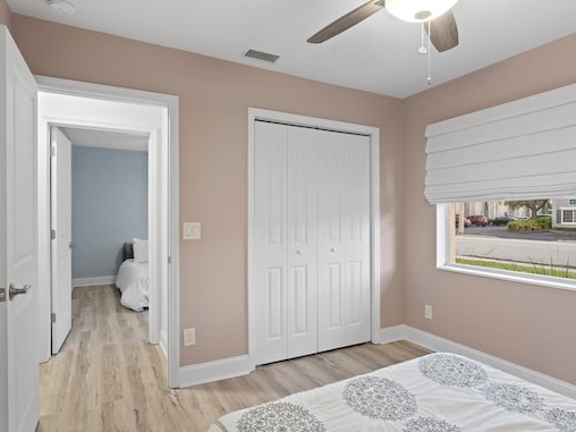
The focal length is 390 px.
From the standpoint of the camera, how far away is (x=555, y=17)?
2.24 m

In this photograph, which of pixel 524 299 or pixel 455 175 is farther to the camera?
pixel 455 175

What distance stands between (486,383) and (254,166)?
2236 mm

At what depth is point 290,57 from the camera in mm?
2932

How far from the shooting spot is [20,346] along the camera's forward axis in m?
1.97

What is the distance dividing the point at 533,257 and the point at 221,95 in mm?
2721

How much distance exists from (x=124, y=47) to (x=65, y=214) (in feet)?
6.72

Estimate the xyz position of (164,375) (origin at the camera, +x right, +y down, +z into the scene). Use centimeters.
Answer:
(-94, 123, 307)

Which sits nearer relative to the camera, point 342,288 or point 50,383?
point 50,383

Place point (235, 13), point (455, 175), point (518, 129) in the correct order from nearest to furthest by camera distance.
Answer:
point (235, 13), point (518, 129), point (455, 175)

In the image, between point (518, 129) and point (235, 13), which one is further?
point (518, 129)

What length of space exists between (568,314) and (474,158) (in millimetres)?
1329

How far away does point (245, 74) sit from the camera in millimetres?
3100

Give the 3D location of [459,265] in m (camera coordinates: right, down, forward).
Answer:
(1.58, 0.46, 3.47)

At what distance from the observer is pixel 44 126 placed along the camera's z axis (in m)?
3.36

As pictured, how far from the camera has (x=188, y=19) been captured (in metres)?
2.42

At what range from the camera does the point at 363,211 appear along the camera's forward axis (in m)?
3.72

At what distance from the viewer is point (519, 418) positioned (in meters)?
1.33

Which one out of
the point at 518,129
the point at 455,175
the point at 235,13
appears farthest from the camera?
the point at 455,175

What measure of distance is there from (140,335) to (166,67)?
269cm

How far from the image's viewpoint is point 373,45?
270 centimetres

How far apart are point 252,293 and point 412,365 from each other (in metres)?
1.59

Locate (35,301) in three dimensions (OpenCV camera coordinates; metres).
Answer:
(-1.47, 0.50, 2.37)
